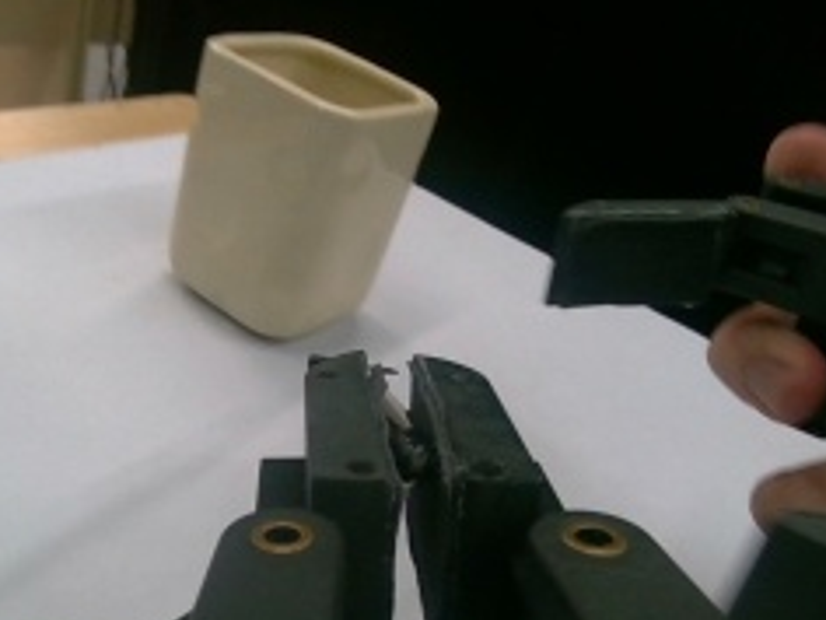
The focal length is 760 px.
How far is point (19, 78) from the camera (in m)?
1.834
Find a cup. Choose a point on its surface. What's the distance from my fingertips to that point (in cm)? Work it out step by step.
Where the fingertips would meet: at (379, 464), depth ≈ 11.4 cm
Cup: at (306, 141), depth ≈ 28.7 cm
Ahead = object depth - fingertip depth = 28.7 - 11.4 = 17.3 cm
Right of the fingertips ≈ -1.3 cm
Down from the fingertips ≈ -11.0 cm
Straight-line distance = sqrt(ahead^2 + right^2 + down^2) = sqrt(17.3^2 + (-1.3)^2 + (-11.0)^2) = 20.5 cm
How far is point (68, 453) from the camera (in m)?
0.259
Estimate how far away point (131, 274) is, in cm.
35.7
